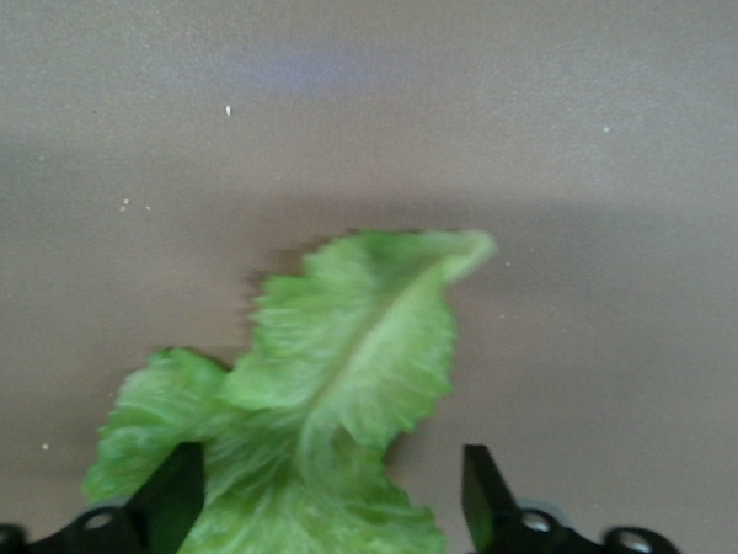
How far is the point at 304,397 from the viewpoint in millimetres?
149

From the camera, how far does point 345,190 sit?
0.471 ft

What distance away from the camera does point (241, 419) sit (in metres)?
0.148

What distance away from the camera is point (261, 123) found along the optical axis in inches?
5.34

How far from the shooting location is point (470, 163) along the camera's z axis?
146 mm

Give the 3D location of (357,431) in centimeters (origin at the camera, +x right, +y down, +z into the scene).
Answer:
(-0.4, 4.8, 14.6)

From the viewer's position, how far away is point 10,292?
0.139 meters

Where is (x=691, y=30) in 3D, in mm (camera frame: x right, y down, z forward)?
(97, -74, 144)

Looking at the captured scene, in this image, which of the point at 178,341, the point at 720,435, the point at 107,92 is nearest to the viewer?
the point at 107,92

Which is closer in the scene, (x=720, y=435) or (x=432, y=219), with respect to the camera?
(x=432, y=219)

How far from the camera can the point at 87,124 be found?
13.0cm

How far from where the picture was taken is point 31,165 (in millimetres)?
131

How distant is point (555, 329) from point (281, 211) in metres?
0.101

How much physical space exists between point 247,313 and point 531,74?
0.113 metres

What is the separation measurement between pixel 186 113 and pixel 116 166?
2.5 centimetres

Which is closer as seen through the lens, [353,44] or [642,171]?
[353,44]

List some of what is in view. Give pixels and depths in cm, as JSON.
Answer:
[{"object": "green lettuce leaf", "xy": [343, 356], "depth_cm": 14.7}]

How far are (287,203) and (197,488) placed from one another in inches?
3.58
